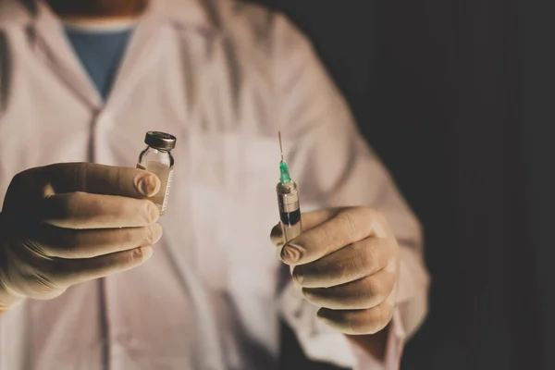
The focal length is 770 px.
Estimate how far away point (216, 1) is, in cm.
78.9
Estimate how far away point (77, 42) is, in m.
0.718
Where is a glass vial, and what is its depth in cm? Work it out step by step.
Pixel: (159, 163)
Edges: (156, 131), (163, 214)
Apparent span = sqrt((163 - 156)**2 + (214 - 131)**2) = 83 px
True span ~ 5.7 cm
Depth = focal length * true span / apparent span = 770 * 5.7 / 83 = 52.9 cm
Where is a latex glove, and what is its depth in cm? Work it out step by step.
Pixel: (346, 267)
Edges: (314, 212), (380, 329)
Apparent span = sqrt((380 - 314)**2 + (329 - 212)**2) = 134 px
True span ~ 9.8 cm
Depth = focal length * true span / apparent span = 770 * 9.8 / 134 = 56.3 cm
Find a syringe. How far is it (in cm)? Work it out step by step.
Pixel: (288, 202)
Edges: (279, 132), (292, 238)
Apparent span = sqrt((292 - 279)**2 + (238 - 132)**2) = 107 px
True span ~ 7.3 cm
Depth = focal length * true span / apparent span = 770 * 7.3 / 107 = 52.5 cm
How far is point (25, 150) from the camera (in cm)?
68.1
